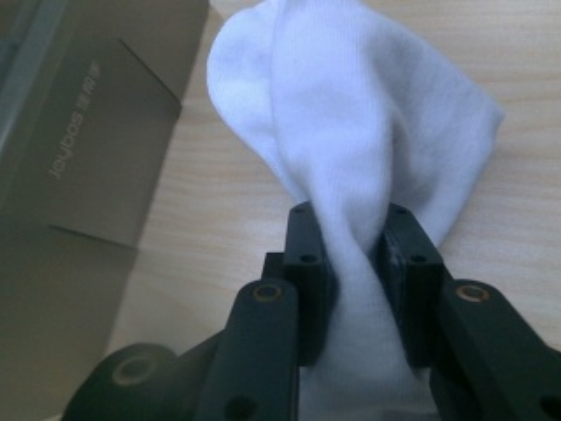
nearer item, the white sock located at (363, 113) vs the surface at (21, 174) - the white sock located at (363, 113)
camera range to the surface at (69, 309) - 15 cm
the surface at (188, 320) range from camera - 16 cm
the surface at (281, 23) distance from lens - 9 cm
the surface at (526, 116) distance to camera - 14 cm
